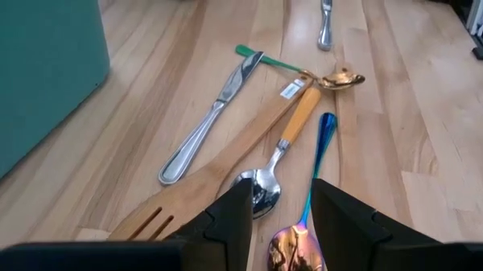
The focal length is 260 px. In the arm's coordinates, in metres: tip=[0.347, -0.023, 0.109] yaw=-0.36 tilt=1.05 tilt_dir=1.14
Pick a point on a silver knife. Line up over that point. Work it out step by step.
Silver knife: pixel (174, 169)
Going straight down, the gripper lands at: (254, 266)
Gap right in the image ≈ -0.074 m
Gap up in the image ≈ 0.077 m
Image right, in the arm's axes = (cos(yaw), sin(yaw)) = (cos(-0.36), sin(-0.36)) = (0.936, -0.352)
Image up, in the arm's axes = (-sin(yaw), cos(yaw)) = (0.352, 0.936)
Move = gap right × image right + gap up × image up = -0.074 × (0.936, -0.352) + 0.077 × (0.352, 0.936) = (-0.042, 0.098) m
Target = tip + move = (0.347, -0.023) + (-0.042, 0.098) = (0.305, 0.075) m
Distance to move = √((-0.042)² + 0.098²) = 0.107 m
Lined up before the move (within 0.02 m)? 0.107 ≥ 0.02, so no
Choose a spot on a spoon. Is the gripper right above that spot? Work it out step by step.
Spoon: pixel (295, 260)
Going straight down, the gripper lands at: (254, 266)
Gap right in the image ≈ 0.028 m
Gap up in the image ≈ 0.002 m
Image right, in the arm's axes = (cos(yaw), sin(yaw)) = (cos(-0.36), sin(-0.36)) = (0.936, -0.352)
Image up, in the arm's axes = (-sin(yaw), cos(yaw)) = (0.352, 0.936)
Move = gap right × image right + gap up × image up = 0.028 × (0.936, -0.352) + 0.002 × (0.352, 0.936) = (0.027, -0.008) m
Target = tip + move = (0.347, -0.023) + (0.027, -0.008) = (0.374, -0.031) m
Distance to move = √(0.027² + (-0.008)²) = 0.028 m
Lined up (within 0.02 m)? 0.028 ≥ 0.02, so no
